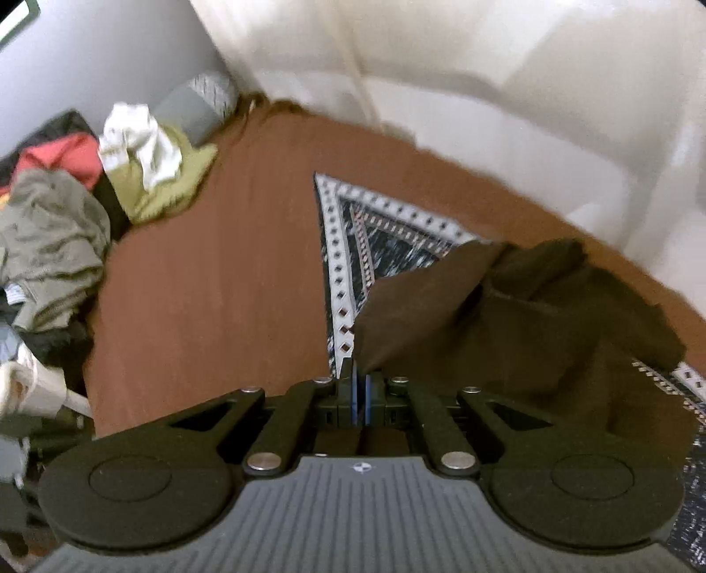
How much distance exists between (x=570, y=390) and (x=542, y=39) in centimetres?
32.4

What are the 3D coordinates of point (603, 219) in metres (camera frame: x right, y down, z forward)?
(0.309, -0.075, 0.314)

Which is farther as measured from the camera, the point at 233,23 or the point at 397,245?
the point at 233,23

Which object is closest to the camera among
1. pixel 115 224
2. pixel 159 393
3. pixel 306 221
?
pixel 159 393

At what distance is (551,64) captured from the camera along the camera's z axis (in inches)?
8.91

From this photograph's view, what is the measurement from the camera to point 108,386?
0.36 meters

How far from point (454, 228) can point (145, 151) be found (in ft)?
1.99

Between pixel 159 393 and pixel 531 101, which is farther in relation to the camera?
pixel 159 393

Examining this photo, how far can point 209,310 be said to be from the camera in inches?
15.66

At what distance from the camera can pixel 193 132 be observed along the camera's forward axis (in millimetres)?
642

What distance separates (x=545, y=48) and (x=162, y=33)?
0.81 m

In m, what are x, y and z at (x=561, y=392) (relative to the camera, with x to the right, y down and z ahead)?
(0.168, 0.092, 0.216)

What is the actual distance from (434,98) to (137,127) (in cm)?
58.7

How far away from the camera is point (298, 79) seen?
57.7 centimetres

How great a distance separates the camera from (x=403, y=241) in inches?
15.25

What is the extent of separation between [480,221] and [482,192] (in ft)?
0.18

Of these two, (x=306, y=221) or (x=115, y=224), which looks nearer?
(x=306, y=221)

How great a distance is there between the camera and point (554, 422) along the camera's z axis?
5.9cm

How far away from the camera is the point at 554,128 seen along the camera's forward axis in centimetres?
28.9

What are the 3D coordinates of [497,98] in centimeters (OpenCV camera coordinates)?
(17.1, -21.7, 32.1)

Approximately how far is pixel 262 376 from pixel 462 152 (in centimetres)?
40.4

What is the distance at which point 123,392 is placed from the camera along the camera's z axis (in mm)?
353

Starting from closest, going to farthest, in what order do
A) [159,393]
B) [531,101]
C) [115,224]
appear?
[531,101], [159,393], [115,224]
